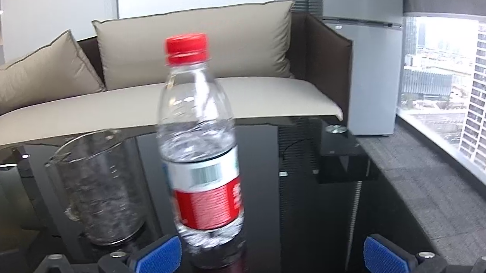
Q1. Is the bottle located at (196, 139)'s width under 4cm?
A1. Nope

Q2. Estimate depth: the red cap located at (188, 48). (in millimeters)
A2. 212

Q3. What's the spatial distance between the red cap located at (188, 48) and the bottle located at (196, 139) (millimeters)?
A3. 76

